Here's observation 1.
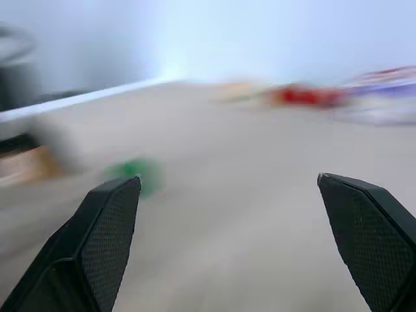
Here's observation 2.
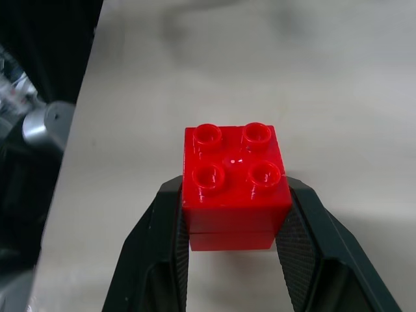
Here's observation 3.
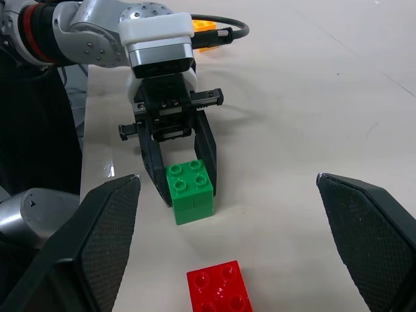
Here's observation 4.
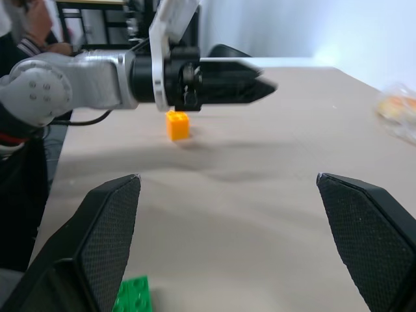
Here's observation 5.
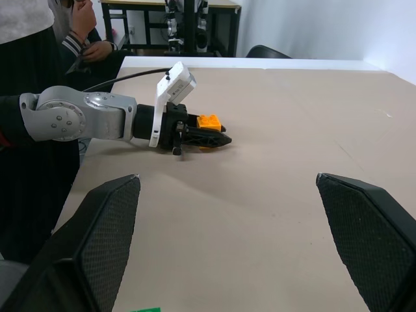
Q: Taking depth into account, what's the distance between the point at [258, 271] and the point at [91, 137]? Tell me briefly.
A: My estimate is 9.8 inches.
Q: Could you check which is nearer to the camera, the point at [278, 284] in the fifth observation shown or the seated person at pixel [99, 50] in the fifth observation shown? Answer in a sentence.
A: I'd say the point at [278, 284] in the fifth observation shown.
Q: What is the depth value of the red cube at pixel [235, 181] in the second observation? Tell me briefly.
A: Approximately 3.0 inches.
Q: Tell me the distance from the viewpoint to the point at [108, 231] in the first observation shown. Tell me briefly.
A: 2.8 inches from the camera.
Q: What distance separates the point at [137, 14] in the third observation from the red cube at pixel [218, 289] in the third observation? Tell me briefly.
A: Roughly 8.4 inches.
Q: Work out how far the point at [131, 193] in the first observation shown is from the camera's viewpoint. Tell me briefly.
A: 3.5 inches or so.
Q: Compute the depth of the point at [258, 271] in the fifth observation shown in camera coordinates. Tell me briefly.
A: Estimated at 9.1 inches.
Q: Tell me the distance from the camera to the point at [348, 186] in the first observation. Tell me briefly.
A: 3.2 inches or so.
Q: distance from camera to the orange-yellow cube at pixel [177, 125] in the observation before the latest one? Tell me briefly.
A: Around 15.8 inches.
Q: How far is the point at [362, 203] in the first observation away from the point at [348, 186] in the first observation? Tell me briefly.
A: Roughly 0.4 inches in a straight line.
